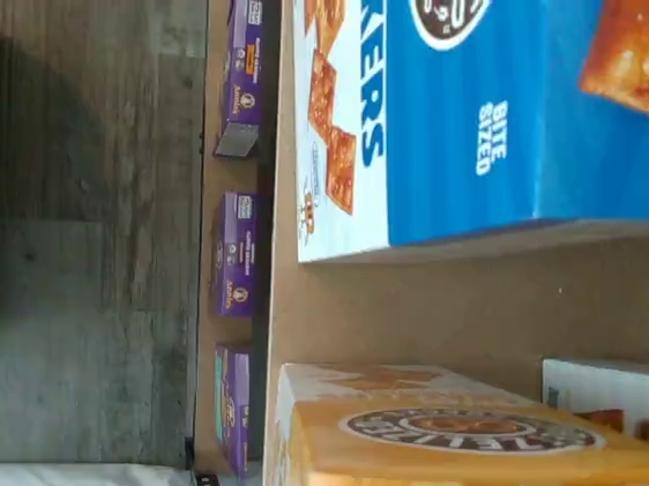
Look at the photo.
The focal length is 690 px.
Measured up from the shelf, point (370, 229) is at 116 mm.
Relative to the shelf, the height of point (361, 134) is 112 mm.
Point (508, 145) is 201 mm above the shelf.
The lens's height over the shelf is 318 mm.
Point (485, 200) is 192 mm above the shelf.
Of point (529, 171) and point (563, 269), point (563, 269) is lower.
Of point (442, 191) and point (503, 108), point (442, 191) is lower.
